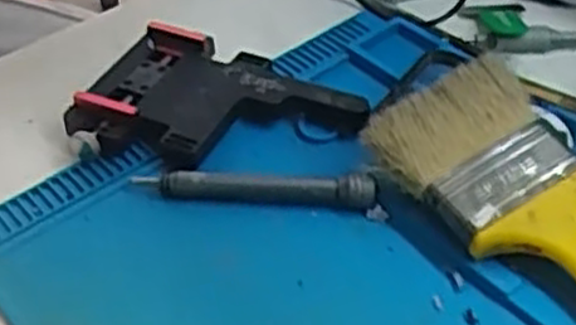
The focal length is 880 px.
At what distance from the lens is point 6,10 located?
937 mm

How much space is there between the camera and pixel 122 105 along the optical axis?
50.6cm

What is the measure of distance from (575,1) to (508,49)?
0.072 metres

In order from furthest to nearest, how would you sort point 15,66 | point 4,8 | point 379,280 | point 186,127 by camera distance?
point 4,8 > point 15,66 > point 186,127 > point 379,280

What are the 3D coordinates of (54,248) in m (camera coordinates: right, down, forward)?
(-0.122, 0.045, 0.459)

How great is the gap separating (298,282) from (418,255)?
0.203 feet

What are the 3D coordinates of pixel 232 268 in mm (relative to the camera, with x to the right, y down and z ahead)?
(-28, 53, 443)

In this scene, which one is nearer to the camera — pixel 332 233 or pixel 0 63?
pixel 332 233

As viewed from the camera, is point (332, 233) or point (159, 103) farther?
point (159, 103)

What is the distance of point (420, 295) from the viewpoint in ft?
1.436

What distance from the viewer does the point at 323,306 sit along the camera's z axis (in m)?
0.431

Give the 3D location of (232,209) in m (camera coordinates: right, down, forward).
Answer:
(-0.030, 0.025, 0.475)

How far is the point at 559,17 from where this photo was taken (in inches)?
23.74

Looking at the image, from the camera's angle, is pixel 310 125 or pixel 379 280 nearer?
pixel 379 280

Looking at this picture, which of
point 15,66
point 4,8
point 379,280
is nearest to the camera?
point 379,280

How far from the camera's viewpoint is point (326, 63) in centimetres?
56.7

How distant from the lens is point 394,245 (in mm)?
460

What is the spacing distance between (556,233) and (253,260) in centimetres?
14.4

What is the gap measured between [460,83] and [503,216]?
75mm

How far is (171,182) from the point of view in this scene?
1.549ft

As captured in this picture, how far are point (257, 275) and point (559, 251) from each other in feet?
0.466

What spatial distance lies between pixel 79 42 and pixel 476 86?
27.0 centimetres

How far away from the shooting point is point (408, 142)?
1.505ft
